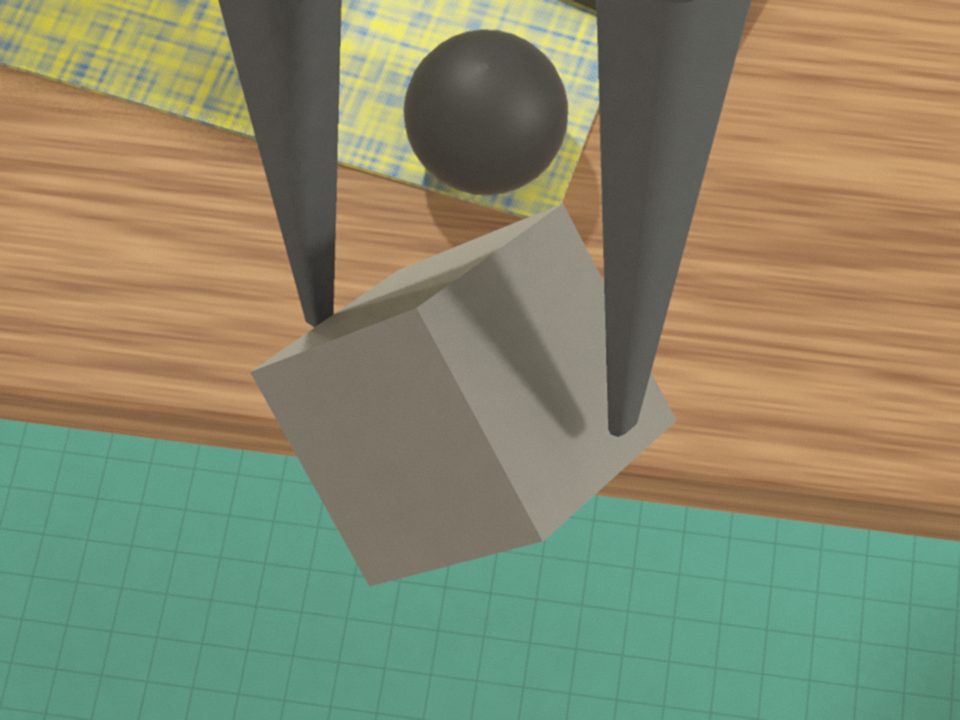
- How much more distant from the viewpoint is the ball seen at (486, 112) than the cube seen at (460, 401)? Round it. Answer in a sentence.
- Seen from the camera, the ball seen at (486, 112) lies further off than the cube seen at (460, 401) by about 32 centimetres.
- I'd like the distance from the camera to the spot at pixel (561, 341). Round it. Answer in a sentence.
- Along the camera's viewing axis, the spot at pixel (561, 341) is 44 centimetres out.
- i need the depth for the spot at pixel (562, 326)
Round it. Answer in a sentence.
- The camera is separated from the spot at pixel (562, 326) by 44 centimetres.
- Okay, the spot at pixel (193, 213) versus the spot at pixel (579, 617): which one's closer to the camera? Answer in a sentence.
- Comparing the spot at pixel (193, 213) with the spot at pixel (579, 617), the nearer to the camera is the spot at pixel (193, 213).
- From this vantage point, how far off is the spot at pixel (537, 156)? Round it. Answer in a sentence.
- The distance from the camera to the spot at pixel (537, 156) is 75 centimetres.
